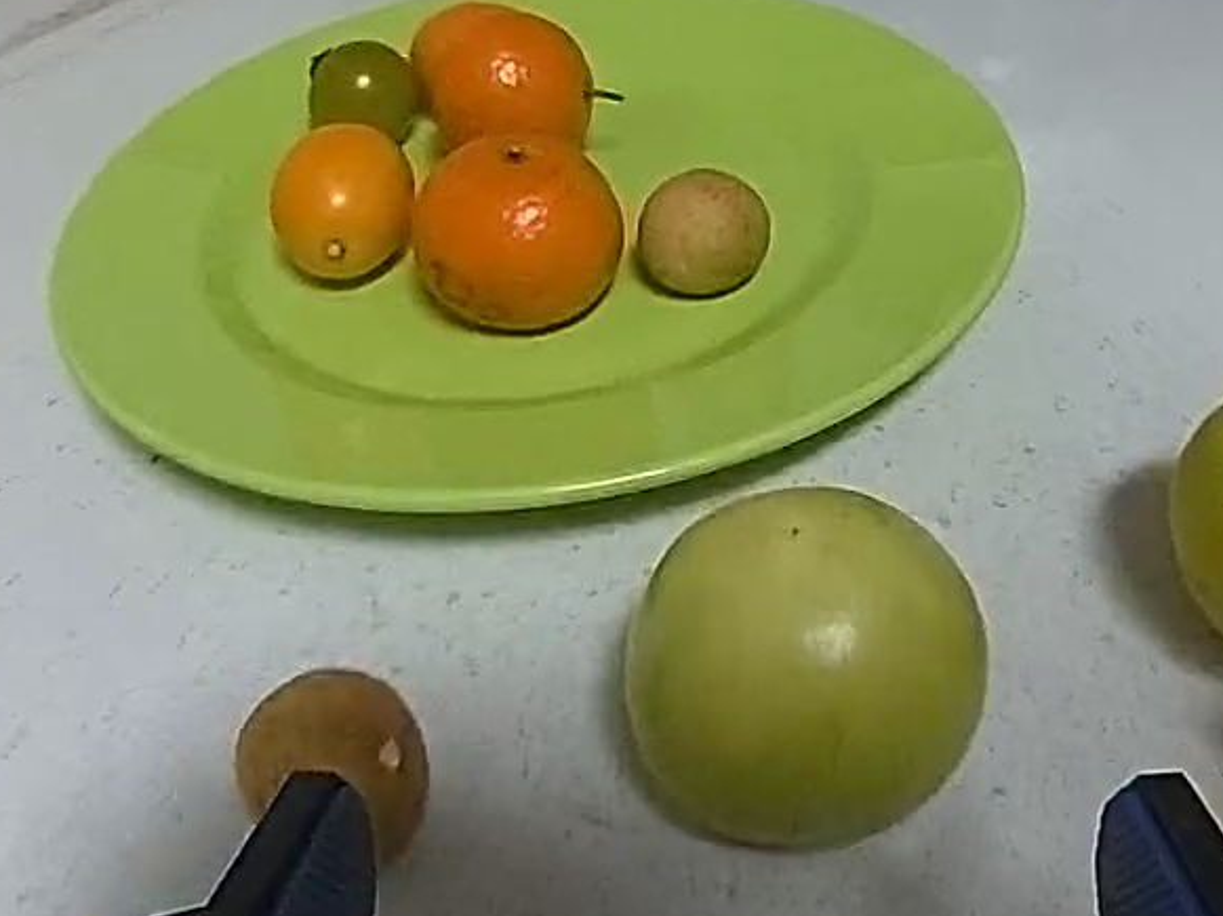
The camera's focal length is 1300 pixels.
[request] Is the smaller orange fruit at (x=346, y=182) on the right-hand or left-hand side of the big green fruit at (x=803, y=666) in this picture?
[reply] left
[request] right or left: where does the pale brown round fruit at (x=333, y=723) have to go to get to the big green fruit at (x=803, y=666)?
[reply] right
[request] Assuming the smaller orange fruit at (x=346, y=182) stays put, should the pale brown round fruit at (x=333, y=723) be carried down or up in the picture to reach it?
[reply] up
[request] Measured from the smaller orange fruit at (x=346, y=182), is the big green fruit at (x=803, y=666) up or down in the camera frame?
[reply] down
